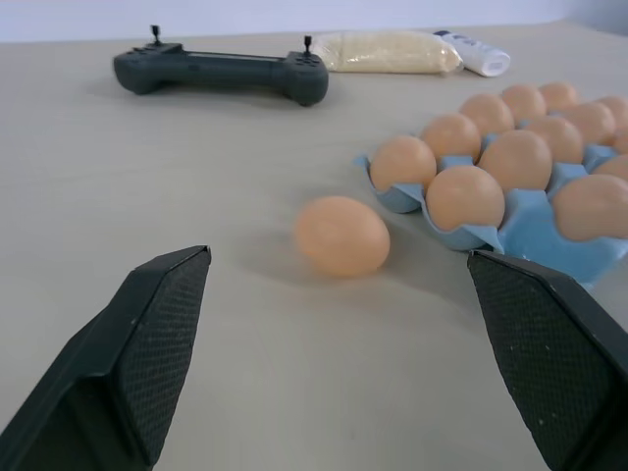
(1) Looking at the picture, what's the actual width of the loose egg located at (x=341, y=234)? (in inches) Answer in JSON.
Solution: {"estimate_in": 1.8}
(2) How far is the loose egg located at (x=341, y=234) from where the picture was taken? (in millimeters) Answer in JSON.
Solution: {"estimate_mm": 178}
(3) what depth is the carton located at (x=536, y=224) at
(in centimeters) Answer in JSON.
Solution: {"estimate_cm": 19.1}
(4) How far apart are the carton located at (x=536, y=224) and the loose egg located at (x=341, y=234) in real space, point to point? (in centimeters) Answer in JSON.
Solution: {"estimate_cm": 9.8}
